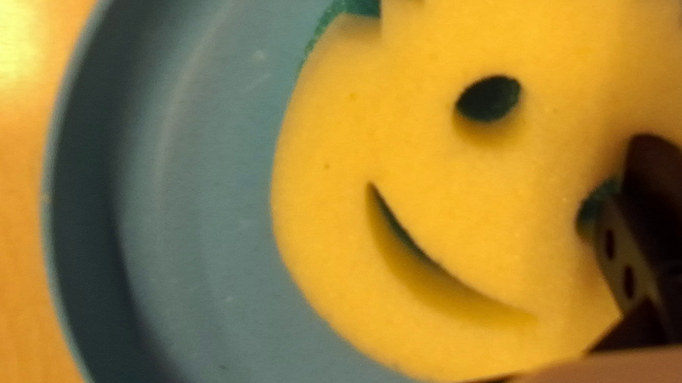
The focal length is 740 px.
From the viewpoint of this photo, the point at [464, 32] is 14.0 cm away.
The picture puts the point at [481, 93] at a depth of 16.1 cm.
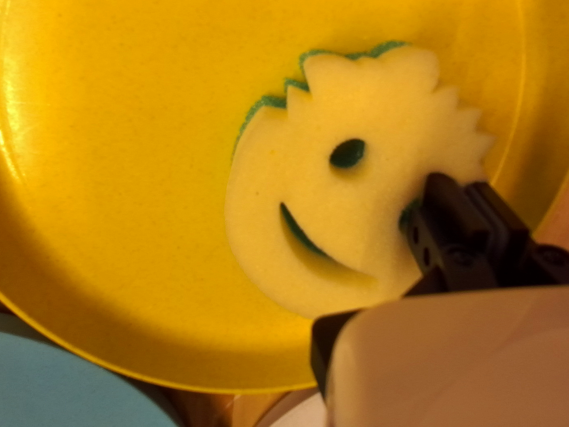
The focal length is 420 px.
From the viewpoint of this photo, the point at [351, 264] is 16.0 cm away.
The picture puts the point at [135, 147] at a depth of 16.9 cm.
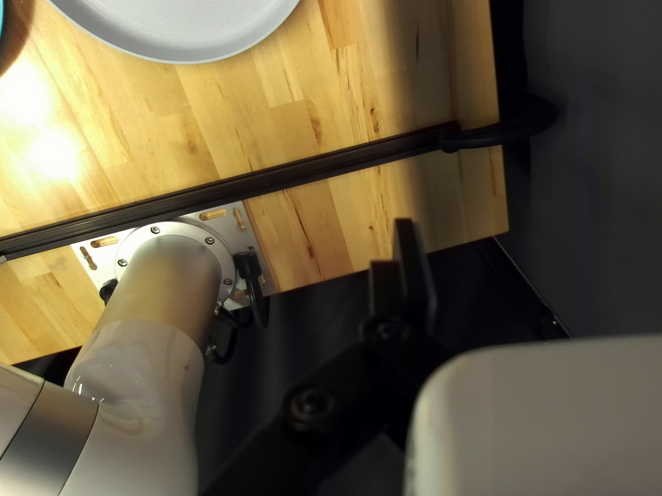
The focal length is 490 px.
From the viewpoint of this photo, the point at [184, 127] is 48.1 cm away.
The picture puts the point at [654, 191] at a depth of 41.5 cm.
